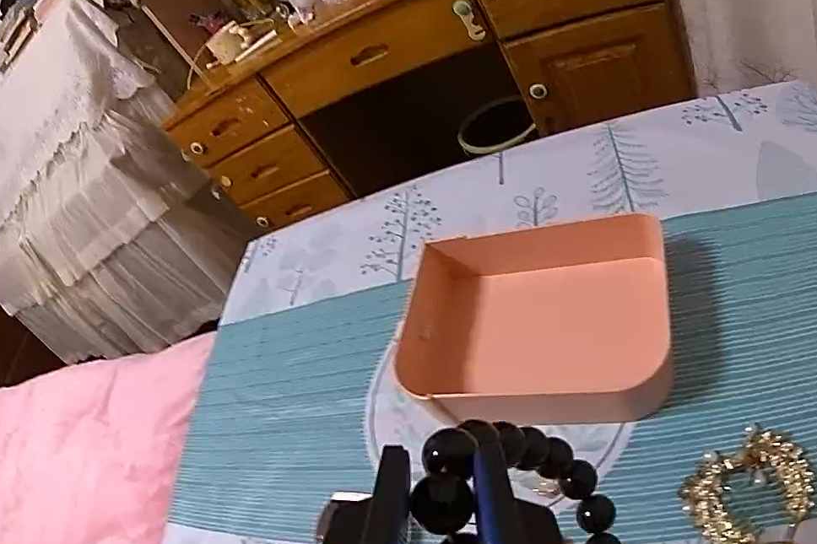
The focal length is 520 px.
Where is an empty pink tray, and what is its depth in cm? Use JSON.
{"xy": [547, 320], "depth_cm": 35.8}
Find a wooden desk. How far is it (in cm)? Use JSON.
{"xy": [438, 31], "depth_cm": 87.4}
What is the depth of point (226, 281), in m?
1.41
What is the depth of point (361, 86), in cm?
100.0
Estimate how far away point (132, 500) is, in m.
0.67
